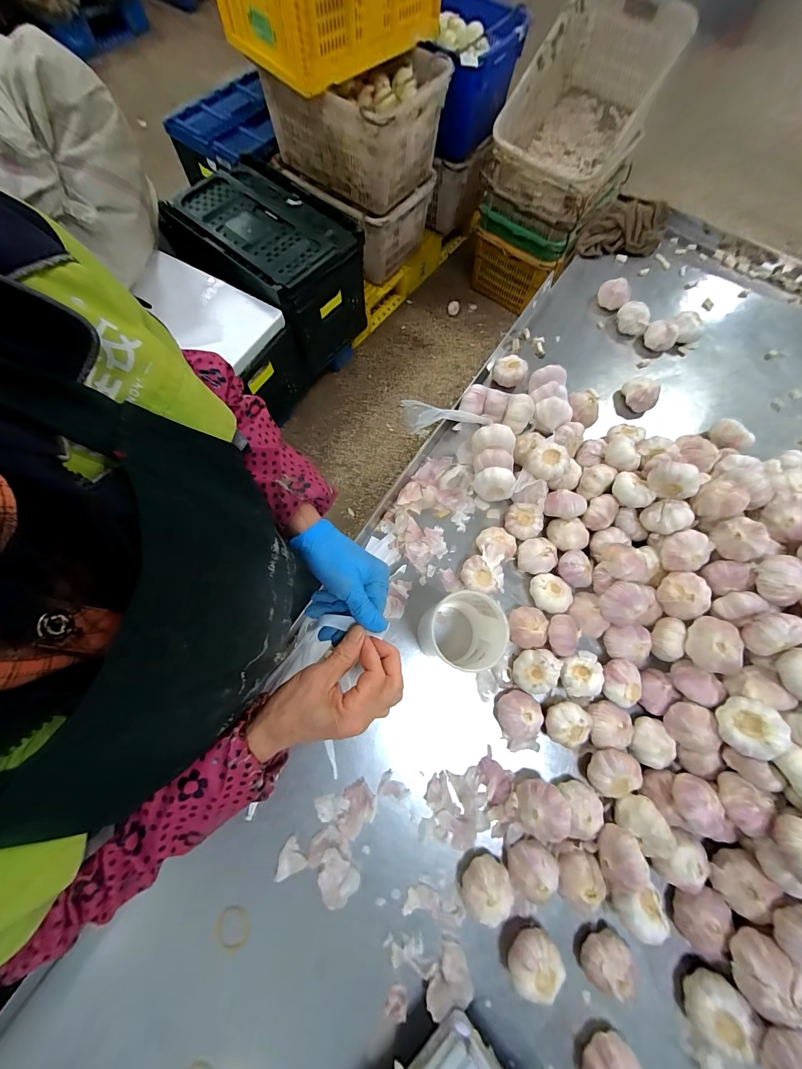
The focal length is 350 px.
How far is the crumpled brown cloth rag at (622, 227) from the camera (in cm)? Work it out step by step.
Edge pixels: (583, 228), (665, 228)
True span ≈ 18.0 cm
Span in the image = 665 − 583 = 82 px
Distance = focal length × true span / span in the image = 350 × 18.0 / 82 = 76.8 cm
